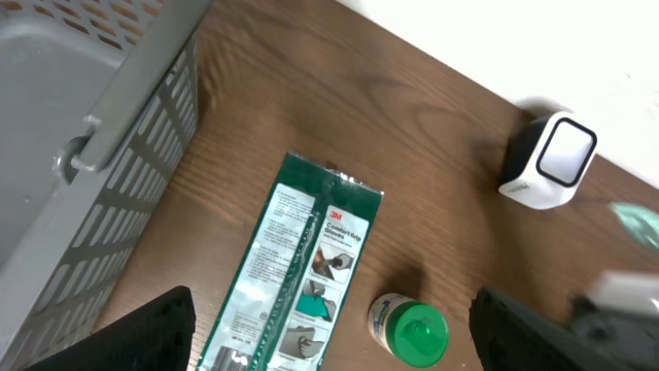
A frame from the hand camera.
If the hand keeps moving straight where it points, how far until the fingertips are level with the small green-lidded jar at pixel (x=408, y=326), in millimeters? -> 185 mm ahead.
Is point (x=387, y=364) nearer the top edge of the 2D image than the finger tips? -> No.
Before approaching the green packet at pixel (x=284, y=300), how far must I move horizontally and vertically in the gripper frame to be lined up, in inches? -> In the gripper's frame, pointing the fingers straight at the green packet at pixel (x=284, y=300) calls for a shift of 2.2 in left and 8.8 in down.
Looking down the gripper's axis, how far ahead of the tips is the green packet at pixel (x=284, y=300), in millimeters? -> 224 mm from the fingertips.
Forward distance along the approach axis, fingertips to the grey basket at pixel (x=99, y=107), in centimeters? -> Close to 6.6 cm.
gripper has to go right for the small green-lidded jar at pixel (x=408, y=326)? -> yes
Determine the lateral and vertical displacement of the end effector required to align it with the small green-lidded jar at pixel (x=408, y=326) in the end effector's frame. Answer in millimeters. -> Aligning the claw with the small green-lidded jar at pixel (x=408, y=326) in the gripper frame takes 82 mm right and 220 mm down.
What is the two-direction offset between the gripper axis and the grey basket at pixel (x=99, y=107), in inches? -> In the gripper frame, pointing the fingers straight at the grey basket at pixel (x=99, y=107) calls for a shift of 3.7 in left and 1.6 in up.
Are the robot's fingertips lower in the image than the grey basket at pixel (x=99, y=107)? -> Yes.
